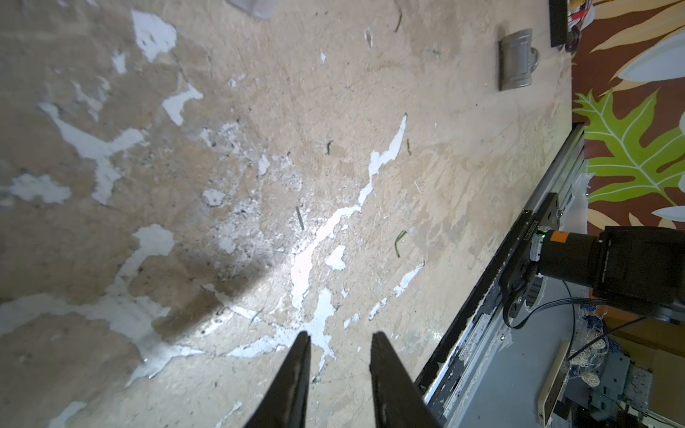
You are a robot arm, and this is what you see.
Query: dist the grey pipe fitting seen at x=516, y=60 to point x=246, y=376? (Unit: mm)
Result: 331 mm
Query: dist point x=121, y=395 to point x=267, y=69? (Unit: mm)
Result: 145 mm
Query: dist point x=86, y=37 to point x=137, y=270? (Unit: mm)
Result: 78 mm
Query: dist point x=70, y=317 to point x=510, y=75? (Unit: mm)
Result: 352 mm
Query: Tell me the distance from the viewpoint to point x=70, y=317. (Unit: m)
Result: 0.085 m
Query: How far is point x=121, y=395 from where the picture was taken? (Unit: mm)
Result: 96 mm
